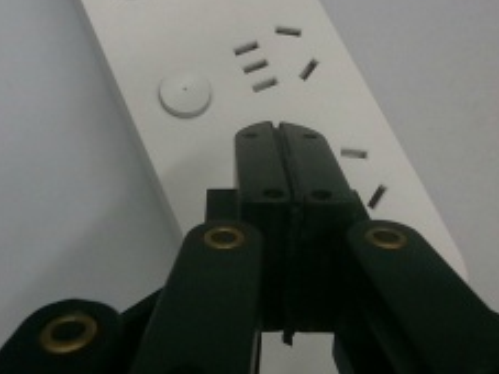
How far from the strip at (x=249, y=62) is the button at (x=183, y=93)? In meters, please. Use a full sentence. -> Between the button at (x=183, y=93) and the strip at (x=249, y=62), the distance is 0.022 meters.
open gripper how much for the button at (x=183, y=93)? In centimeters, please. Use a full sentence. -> For the button at (x=183, y=93), the width is 1.4 centimeters.
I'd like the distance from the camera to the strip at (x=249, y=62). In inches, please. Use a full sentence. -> Measured from the camera, the strip at (x=249, y=62) is 5.5 inches away.
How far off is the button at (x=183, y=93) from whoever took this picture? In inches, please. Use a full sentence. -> The button at (x=183, y=93) sits 5.2 inches from the camera.
